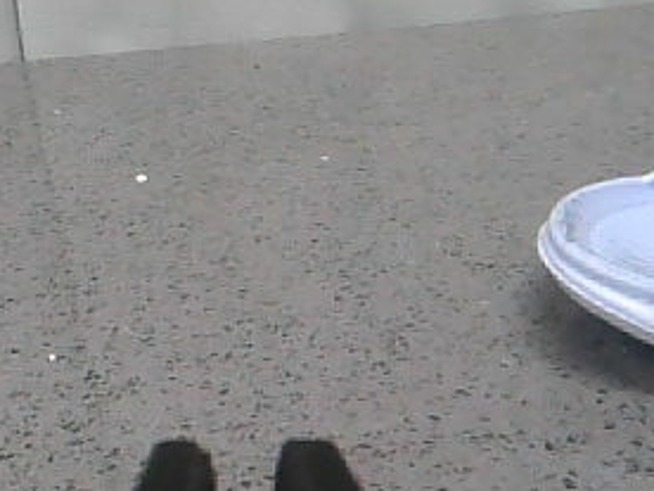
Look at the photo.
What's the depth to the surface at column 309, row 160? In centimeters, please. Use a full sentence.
In this image, the depth of the surface at column 309, row 160 is roughly 46.1 cm.
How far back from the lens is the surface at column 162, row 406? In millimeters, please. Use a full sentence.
Relative to the camera, the surface at column 162, row 406 sits at a depth of 306 mm.
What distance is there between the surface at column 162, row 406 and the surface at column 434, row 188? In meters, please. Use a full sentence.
A straight line from the surface at column 162, row 406 to the surface at column 434, row 188 would be 0.157 m long.
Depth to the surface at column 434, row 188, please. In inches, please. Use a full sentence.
The z-distance from the camera to the surface at column 434, row 188 is 16.7 in.
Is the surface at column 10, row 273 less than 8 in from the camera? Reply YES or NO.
NO
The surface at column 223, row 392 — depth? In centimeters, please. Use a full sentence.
The surface at column 223, row 392 is at a depth of 31.0 cm.
